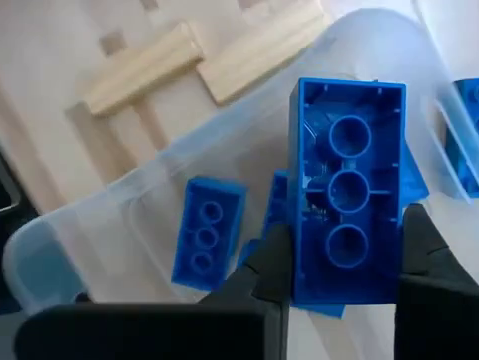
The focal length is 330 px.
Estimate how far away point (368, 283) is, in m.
0.079
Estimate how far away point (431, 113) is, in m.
0.182
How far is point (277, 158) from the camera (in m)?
0.198
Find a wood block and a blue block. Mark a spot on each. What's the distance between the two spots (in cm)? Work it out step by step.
Wood block: at (260, 51), depth ≈ 17.5 cm
Blue block: at (347, 146), depth ≈ 9.8 cm
Offset in the image plane ≈ 6.6 cm
Depth offset = 17.5 - 9.8 = 7.7 cm
Straight-line distance = √(offset in the image plane² + depth offset²) = √(6.6² + 7.7²) = 10.1 cm
